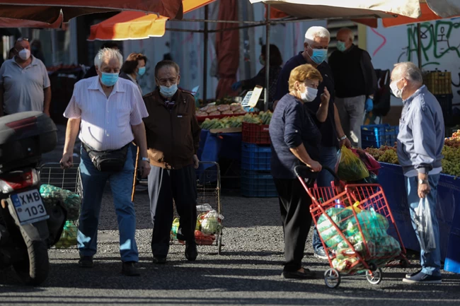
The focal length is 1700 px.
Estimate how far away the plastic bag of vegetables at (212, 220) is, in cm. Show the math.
Endpoints: (212, 209), (212, 234)
Physical size ≈ 22.5 cm
Size in the image = 234 - 209 = 25 px
Distance = focal length · physical size / size in the image = 1700 · 22.5 / 25 = 1530.0 cm
